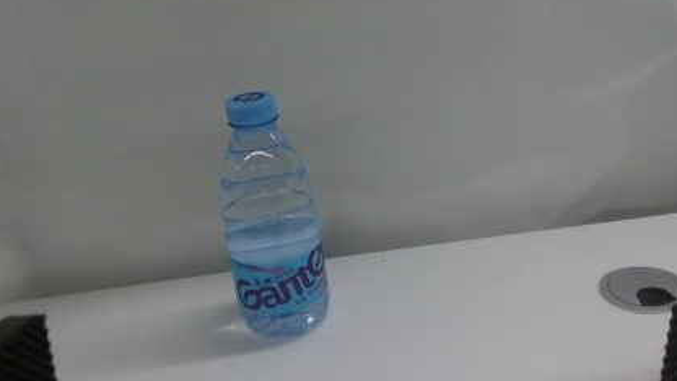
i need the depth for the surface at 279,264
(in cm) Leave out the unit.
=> 48.8
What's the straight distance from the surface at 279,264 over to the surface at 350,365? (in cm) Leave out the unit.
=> 8.0
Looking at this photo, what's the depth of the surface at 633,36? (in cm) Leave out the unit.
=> 59.6
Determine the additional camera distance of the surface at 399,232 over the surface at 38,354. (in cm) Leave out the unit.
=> 52.6
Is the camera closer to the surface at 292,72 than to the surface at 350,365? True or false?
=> false
